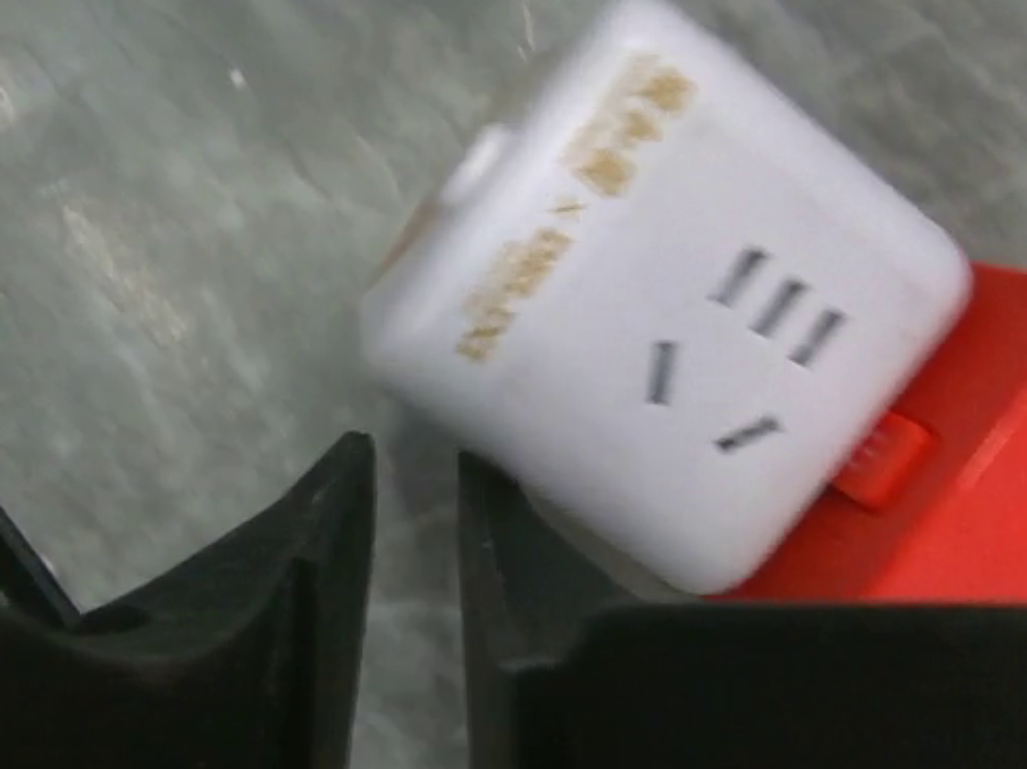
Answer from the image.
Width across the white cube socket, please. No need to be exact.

6cm

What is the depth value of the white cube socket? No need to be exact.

10cm

